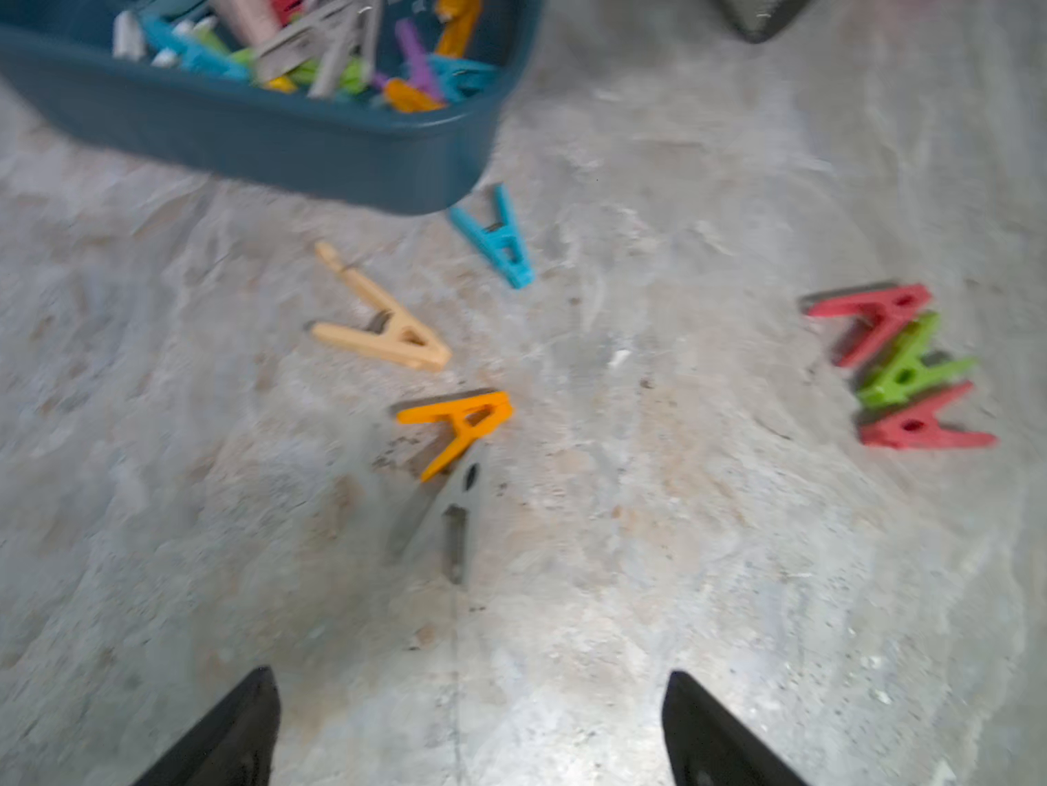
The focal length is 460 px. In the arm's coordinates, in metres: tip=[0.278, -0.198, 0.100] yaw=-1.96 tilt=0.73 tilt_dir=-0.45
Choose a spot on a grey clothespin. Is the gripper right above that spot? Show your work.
Grey clothespin: at (448, 526)
Going straight down, the gripper lands at: (456, 617)
Offset right in the image: about -0.004 m
Offset up in the image: about 0.033 m
Image right, in the arm's axes = (cos(yaw), sin(yaw)) = (cos(-1.96), sin(-1.96)) = (-0.379, -0.925)
Image up, in the arm's axes = (-sin(yaw), cos(yaw)) = (0.925, -0.379)
Move = offset right * image right + offset up * image up = -0.004 * (-0.379, -0.925) + 0.033 * (0.925, -0.379) = (0.032, -0.009) m
New position = tip + move = (0.278, -0.198) + (0.032, -0.009) = (0.310, -0.207) m
Length of the move = sqrt(0.032^2 + (-0.009)^2) = 0.033 m
Lined up (within 0.02 m)? 0.033 >= 0.02, so no
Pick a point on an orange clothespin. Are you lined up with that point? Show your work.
Orange clothespin: at (476, 414)
Going straight down, the gripper lands at: (456, 617)
Offset right in the image: about 0.008 m
Offset up in the image: about 0.077 m
Image right, in the arm's axes = (cos(yaw), sin(yaw)) = (cos(-1.96), sin(-1.96)) = (-0.379, -0.925)
Image up, in the arm's axes = (-sin(yaw), cos(yaw)) = (0.925, -0.379)
Move = offset right * image right + offset up * image up = 0.008 * (-0.379, -0.925) + 0.077 * (0.925, -0.379) = (0.068, -0.037) m
New position = tip + move = (0.278, -0.198) + (0.068, -0.037) = (0.346, -0.235) m
Length of the move = sqrt(0.068^2 + (-0.037)^2) = 0.077 m
Lined up (within 0.02 m)? 0.077 >= 0.02, so no
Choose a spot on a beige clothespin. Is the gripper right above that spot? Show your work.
Beige clothespin: at (407, 342)
Going straight down, the gripper lands at: (456, 617)
Offset right in the image: about -0.022 m
Offset up in the image: about 0.107 m
Image right, in the arm's axes = (cos(yaw), sin(yaw)) = (cos(-1.96), sin(-1.96)) = (-0.379, -0.925)
Image up, in the arm's axes = (-sin(yaw), cos(yaw)) = (0.925, -0.379)
Move = offset right * image right + offset up * image up = -0.022 * (-0.379, -0.925) + 0.107 * (0.925, -0.379) = (0.107, -0.020) m
New position = tip + move = (0.278, -0.198) + (0.107, -0.020) = (0.385, -0.218) m
Length of the move = sqrt(0.107^2 + (-0.020)^2) = 0.109 m
Lined up (within 0.02 m)? 0.109 >= 0.02, so no
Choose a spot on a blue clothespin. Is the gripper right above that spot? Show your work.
Blue clothespin: at (499, 242)
Going straight down, the gripper lands at: (456, 617)
Offset right in the image: about 0.018 m
Offset up in the image: about 0.153 m
Image right, in the arm's axes = (cos(yaw), sin(yaw)) = (cos(-1.96), sin(-1.96)) = (-0.379, -0.925)
Image up, in the arm's axes = (-sin(yaw), cos(yaw)) = (0.925, -0.379)
Move = offset right * image right + offset up * image up = 0.018 * (-0.379, -0.925) + 0.153 * (0.925, -0.379) = (0.135, -0.075) m
New position = tip + move = (0.278, -0.198) + (0.135, -0.075) = (0.413, -0.273) m
Length of the move = sqrt(0.135^2 + (-0.075)^2) = 0.154 m
Lined up (within 0.02 m)? 0.154 >= 0.02, so no
